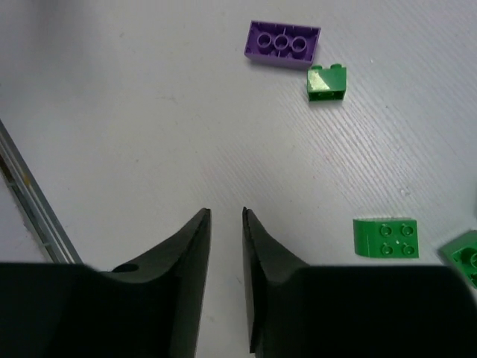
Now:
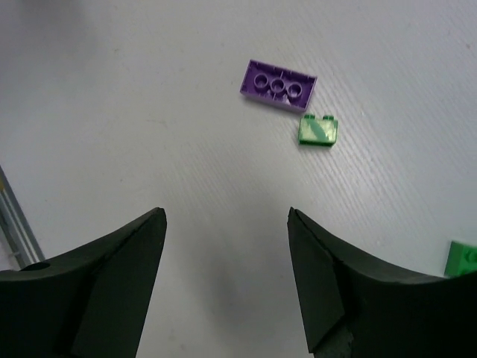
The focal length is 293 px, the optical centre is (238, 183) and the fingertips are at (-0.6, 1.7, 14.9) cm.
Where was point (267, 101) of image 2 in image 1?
[272, 61]
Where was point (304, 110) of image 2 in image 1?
[310, 63]
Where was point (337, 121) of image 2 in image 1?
[345, 69]
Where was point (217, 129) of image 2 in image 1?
[225, 97]
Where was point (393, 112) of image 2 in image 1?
[405, 55]
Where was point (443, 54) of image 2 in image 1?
out of view
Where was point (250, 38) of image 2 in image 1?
[249, 1]
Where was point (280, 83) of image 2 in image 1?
[284, 39]
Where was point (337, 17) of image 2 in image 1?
out of view
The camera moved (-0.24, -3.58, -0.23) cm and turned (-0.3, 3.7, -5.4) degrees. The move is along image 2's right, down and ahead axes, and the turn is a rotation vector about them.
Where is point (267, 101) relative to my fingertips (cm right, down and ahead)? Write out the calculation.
Match in image 1: (272, 61)
Lens distortion: small
Corrected for the turn = (272, 61) rotated by (0.3, -3.7, 5.4) degrees = (264, 63)
Parallax in y = 63 - 101 = -38 px
Pixels from centre = 63 - 183 = -120 px
Depth = (focal length × move down - pixels from centre × move ahead) / parallax = (293 × (-3.58) - (-120) × (-0.23)) / (-38) = (-1048.94 - 27.6) / (-38) = -1076.54 / (-38) = 28.3 cm
Right of the camera = (x - centre x) × depth / focal length = (267 - 238) × 28.3 / 293 = 2.8 cm
Down from the camera = (y - centre y) × depth / focal length = (101 - 183) × 28.3 / 293 = -7.9 cm
From the fingertips = (right, down, depth) - fingertips = (2.8, -7.9, 28.3) - (-0.6, 1.7, 14.9) = (3.4, -9.6, 13.4) cm
Would closing now pinch that exact spot? no
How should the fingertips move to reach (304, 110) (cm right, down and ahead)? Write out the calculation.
Match in image 1: (310, 63)
Lens distortion: small
Corrected for the turn = (310, 63) rotated by (0.3, -3.7, 5.4) degrees = (301, 69)
Parallax in y = 69 - 110 = -41 px
Pixels from centre = 69 - 183 = -114 px
Depth = (focal length × move down - pixels from centre × move ahead) / parallax = (293 × (-3.58) - (-114) × (-0.23)) / (-41) = (-1048.94 - 26.22) / (-41) = -1075.16 / (-41) = 26.2 cm
Right of the camera = (x - centre x) × depth / focal length = (304 - 238) × 26.2 / 293 = 5.9 cm
Down from the camera = (y - centre y) × depth / focal length = (110 - 183) × 26.2 / 293 = -6.5 cm
From the fingertips = (right, down, depth) - fingertips = (5.9, -6.5, 26.2) - (-0.6, 1.7, 14.9) = (6.5, -8.2, 11.3) cm
Would closing now pinch that exact spot? no
